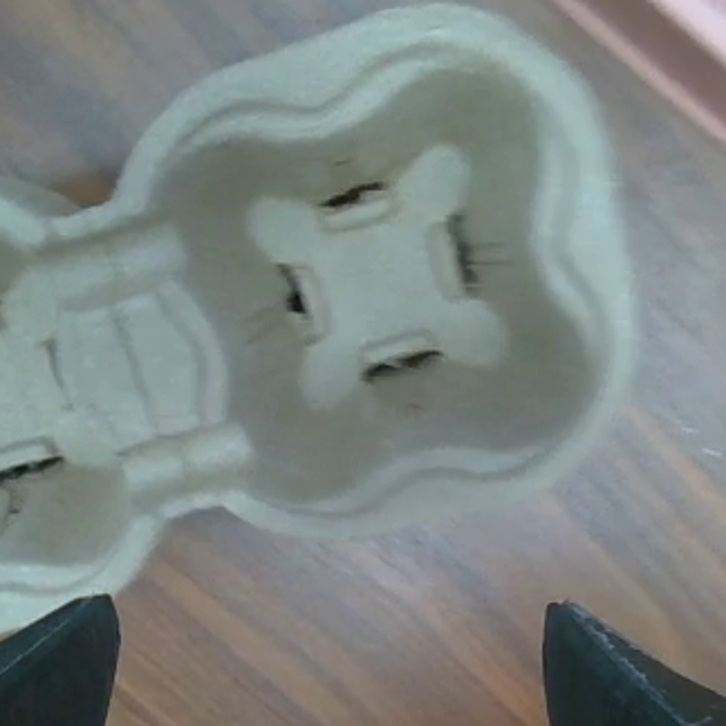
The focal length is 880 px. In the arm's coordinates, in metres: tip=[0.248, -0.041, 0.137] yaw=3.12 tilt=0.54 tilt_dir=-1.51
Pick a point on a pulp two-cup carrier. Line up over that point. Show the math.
Pulp two-cup carrier: pixel (202, 364)
Spot straight below the gripper: (345, 518)
Error right in the picture ≈ -0.031 m
Error up in the picture ≈ 0.034 m
Picture right, in the arm's axes = (cos(yaw), sin(yaw)) = (cos(3.12), sin(3.12)) = (-1.000, 0.022)
Picture up, in the arm's axes = (-sin(yaw), cos(yaw)) = (-0.022, -1.000)
Move = error right × picture right + error up × picture up = -0.031 × (-1.000, 0.022) + 0.034 × (-0.022, -1.000) = (0.030, -0.035) m
Goal = tip + move = (0.248, -0.041) + (0.030, -0.035) = (0.278, -0.076) m
Length of the move = √(0.030² + (-0.035)²) = 0.046 m
Lined up to begin with (within 0.02 m)? 0.046 ≥ 0.02, so no
